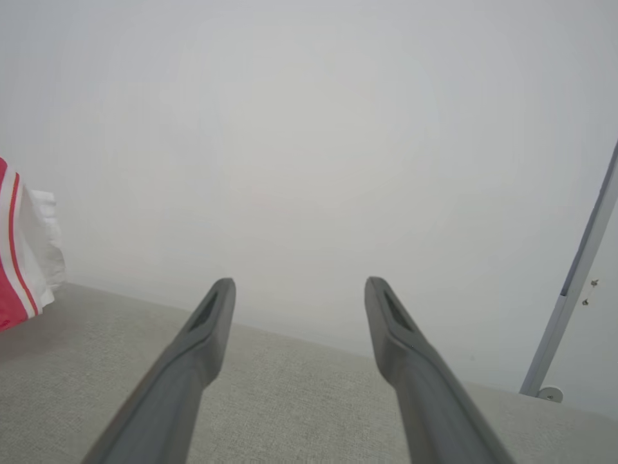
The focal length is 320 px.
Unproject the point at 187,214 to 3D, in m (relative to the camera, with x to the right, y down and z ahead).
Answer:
(-0.237, -0.033, 0.611)

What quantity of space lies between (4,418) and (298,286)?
0.428 m

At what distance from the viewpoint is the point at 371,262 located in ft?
1.863

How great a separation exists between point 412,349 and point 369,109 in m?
0.500

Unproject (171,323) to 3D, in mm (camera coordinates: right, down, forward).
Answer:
(-199, 132, 453)

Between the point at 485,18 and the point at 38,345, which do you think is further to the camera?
the point at 485,18

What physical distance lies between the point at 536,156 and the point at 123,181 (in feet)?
2.387

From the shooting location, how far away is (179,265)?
25.14 inches

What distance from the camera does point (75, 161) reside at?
63.6cm

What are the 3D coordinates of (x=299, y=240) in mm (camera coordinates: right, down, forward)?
(-18, 15, 582)

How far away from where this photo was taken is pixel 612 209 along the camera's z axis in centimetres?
54.1

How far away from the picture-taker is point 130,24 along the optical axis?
1.842 feet

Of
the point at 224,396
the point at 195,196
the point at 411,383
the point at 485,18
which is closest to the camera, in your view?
the point at 411,383

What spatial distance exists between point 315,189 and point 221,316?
1.569 feet

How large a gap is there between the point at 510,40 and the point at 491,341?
47.4cm

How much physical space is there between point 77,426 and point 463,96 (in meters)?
0.617

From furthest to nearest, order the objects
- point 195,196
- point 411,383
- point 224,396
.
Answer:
point 195,196, point 224,396, point 411,383

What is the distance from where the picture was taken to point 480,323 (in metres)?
0.556

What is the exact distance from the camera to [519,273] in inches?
20.81

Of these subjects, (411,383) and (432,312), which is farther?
(432,312)

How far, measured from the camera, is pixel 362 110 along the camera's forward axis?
0.521 m

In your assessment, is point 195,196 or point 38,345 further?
point 195,196

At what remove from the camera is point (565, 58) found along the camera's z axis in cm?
45.8
